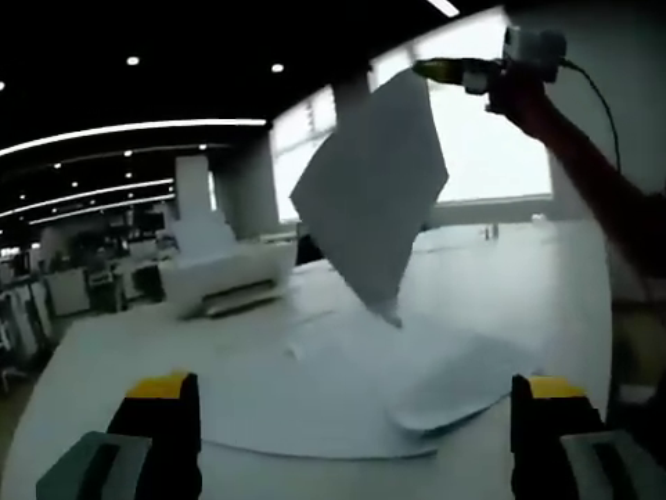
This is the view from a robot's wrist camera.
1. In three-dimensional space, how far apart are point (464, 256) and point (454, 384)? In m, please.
It's about 0.797 meters.
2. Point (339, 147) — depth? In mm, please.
362 millimeters from the camera.
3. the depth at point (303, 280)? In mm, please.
Looks like 1014 millimeters.
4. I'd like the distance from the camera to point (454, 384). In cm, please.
31.5 centimeters or so.
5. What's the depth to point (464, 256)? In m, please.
Estimated at 1.021 meters.
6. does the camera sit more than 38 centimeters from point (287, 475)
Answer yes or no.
No
